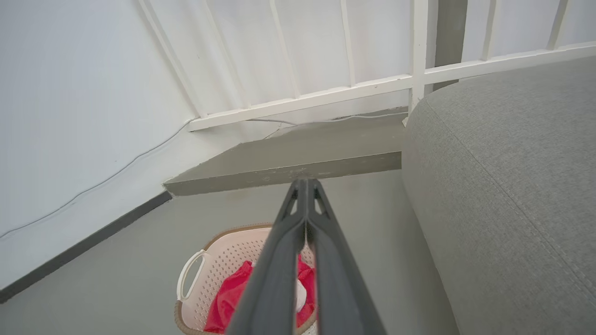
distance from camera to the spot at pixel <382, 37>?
77.6 centimetres
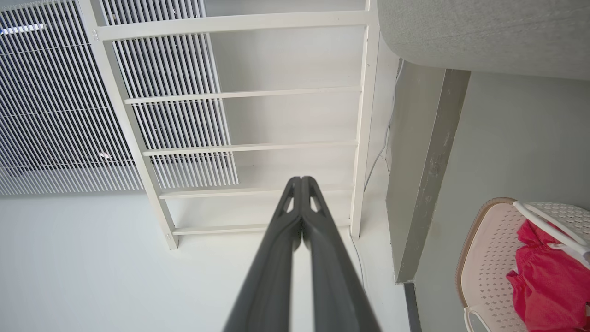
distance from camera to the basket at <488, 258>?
42.5 centimetres
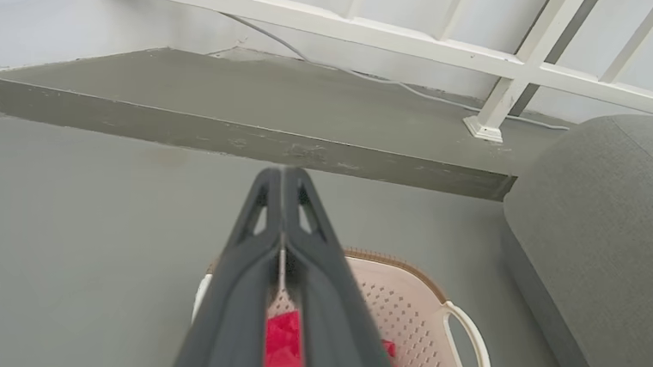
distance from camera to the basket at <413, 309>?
54.3 centimetres
